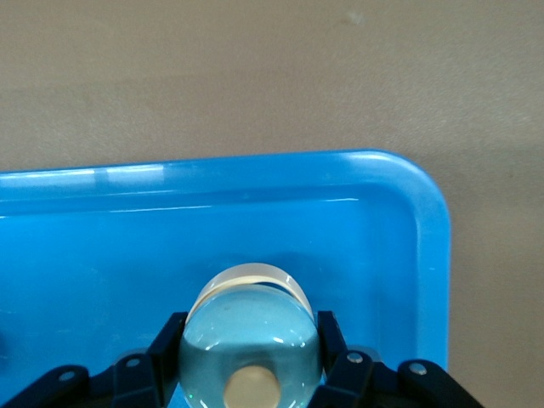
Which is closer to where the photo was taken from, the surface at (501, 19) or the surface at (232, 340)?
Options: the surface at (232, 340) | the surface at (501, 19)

the surface at (232, 340)

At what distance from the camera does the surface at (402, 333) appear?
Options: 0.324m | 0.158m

0.158m

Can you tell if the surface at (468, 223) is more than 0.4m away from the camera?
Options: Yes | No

No

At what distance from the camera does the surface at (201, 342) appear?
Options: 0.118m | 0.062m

0.118m

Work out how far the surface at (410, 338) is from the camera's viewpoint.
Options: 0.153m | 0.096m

0.153m

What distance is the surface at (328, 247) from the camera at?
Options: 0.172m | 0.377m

0.172m

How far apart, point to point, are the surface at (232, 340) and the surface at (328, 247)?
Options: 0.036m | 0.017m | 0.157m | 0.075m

0.075m

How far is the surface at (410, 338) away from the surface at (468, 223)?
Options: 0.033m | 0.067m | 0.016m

0.067m

